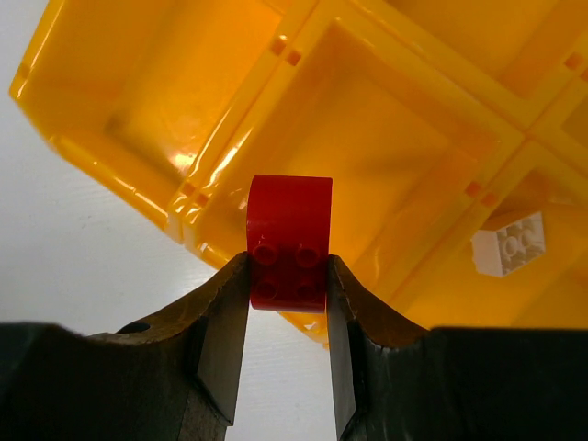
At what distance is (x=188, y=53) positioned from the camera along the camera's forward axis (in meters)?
0.26

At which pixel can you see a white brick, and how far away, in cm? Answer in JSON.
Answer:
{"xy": [508, 243], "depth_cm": 23.1}

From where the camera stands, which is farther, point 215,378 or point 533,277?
point 533,277

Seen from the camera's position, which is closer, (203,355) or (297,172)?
(203,355)

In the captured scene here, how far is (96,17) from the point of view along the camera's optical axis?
203 mm

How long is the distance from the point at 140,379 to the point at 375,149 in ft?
0.75

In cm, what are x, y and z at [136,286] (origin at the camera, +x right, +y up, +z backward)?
(-13.9, -5.7, -30.3)

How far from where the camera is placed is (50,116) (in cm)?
22.3

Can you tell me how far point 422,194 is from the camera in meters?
0.24

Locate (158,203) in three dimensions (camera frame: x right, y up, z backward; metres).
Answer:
(-0.096, 0.010, -0.240)

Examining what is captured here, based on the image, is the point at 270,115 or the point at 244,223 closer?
the point at 270,115

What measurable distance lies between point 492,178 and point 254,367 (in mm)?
237

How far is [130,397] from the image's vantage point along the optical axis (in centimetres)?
5.3

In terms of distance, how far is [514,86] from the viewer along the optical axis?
0.639 feet

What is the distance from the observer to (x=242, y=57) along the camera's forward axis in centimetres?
25.1

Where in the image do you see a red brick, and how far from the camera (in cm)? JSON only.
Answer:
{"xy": [290, 230], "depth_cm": 13.6}

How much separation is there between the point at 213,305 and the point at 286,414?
0.873 feet

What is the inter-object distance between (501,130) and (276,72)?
0.11m

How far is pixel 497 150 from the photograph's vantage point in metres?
0.17
